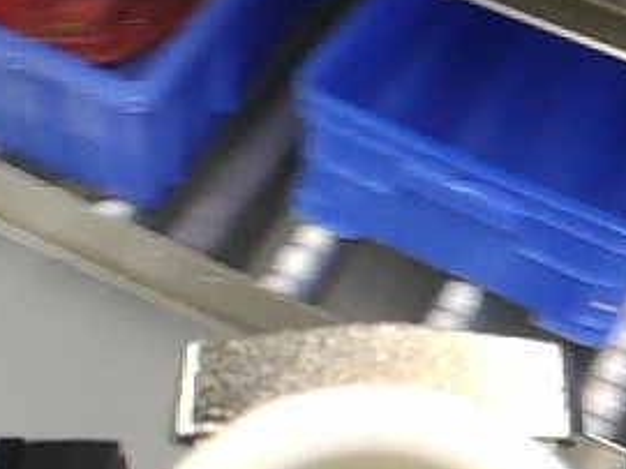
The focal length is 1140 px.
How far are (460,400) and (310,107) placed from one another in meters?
0.734

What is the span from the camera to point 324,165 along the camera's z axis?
0.911 m

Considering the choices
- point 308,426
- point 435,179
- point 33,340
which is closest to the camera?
point 308,426

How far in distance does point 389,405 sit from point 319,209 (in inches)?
35.58

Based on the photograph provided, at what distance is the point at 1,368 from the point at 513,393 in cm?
105.3

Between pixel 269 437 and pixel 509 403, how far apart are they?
0.102 feet

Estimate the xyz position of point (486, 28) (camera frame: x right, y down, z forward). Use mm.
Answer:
(173, -206, 1131)

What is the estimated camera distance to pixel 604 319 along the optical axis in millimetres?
856

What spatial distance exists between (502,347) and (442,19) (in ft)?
3.175

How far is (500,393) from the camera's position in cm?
12.3

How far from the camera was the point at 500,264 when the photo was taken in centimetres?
91.4

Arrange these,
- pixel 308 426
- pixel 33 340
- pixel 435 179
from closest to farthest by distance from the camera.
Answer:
1. pixel 308 426
2. pixel 435 179
3. pixel 33 340

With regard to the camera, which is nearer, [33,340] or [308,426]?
[308,426]

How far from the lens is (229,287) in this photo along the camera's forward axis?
1.078m

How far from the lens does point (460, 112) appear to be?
109.9 cm

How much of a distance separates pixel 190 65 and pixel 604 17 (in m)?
0.432

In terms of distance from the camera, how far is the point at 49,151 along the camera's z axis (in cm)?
104.8

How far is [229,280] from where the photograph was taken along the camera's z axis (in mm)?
1070

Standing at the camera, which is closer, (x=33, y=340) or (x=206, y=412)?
(x=206, y=412)

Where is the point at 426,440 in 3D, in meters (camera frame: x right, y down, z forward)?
(0.010, 0.019, 0.105)

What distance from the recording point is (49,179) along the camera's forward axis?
3.724 ft

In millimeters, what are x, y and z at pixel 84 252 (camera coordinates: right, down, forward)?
(-236, 19, 1203)
